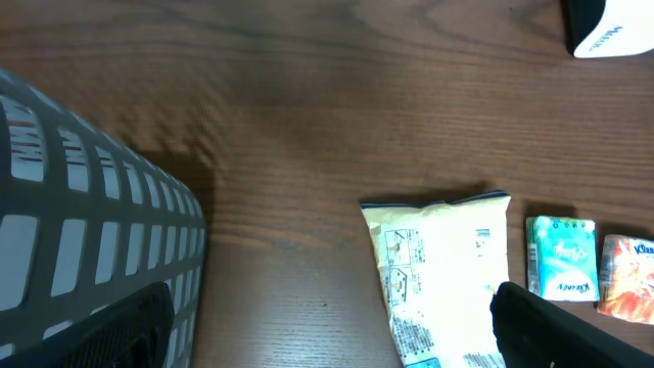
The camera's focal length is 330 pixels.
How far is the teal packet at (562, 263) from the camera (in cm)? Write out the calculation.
True size ≈ 7.3 cm
Edges: (561, 217), (563, 300)
Size in the image = √((563 − 561)² + (300 − 217)²) = 83 px
Distance from the camera = focal length × true size ÷ size in the image = 330 × 7.3 ÷ 83 = 29.0 cm
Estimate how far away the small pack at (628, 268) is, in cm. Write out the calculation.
True size ≈ 7.2 cm
Edges: (625, 319), (630, 237)
Size in the image = √((630 − 625)² + (319 − 237)²) = 82 px
Distance from the camera = focal length × true size ÷ size in the image = 330 × 7.2 ÷ 82 = 29.0 cm
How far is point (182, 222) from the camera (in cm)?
24.3
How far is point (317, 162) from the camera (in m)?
0.335
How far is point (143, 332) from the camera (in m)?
0.085
